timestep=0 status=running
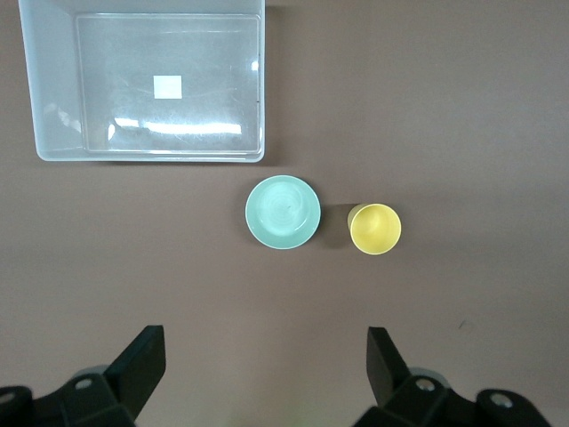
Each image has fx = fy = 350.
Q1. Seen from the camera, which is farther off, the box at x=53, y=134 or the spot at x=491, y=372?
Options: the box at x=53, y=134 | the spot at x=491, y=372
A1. the spot at x=491, y=372

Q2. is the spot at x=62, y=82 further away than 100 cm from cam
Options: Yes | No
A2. No

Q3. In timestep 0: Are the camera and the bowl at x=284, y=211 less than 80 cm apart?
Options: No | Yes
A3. Yes

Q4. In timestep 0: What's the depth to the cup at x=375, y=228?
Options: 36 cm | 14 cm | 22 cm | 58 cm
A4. 58 cm

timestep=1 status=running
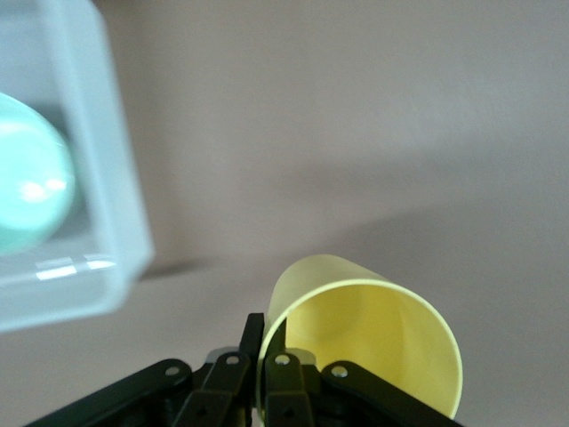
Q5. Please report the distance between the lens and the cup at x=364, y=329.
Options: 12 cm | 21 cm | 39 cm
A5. 21 cm

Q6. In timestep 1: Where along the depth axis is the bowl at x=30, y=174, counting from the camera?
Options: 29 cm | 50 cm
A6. 29 cm

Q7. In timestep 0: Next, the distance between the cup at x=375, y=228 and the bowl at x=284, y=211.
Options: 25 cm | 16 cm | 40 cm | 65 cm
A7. 16 cm

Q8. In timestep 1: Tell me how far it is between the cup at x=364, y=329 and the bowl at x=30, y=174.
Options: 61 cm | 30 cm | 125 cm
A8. 30 cm

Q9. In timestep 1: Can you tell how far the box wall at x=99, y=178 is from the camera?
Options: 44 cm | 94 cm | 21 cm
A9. 21 cm

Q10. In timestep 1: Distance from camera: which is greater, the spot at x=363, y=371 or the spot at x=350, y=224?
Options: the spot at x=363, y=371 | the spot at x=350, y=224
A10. the spot at x=350, y=224

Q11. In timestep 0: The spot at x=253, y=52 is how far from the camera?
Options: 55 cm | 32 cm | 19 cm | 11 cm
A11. 55 cm

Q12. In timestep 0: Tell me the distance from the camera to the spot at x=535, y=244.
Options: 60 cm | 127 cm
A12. 60 cm

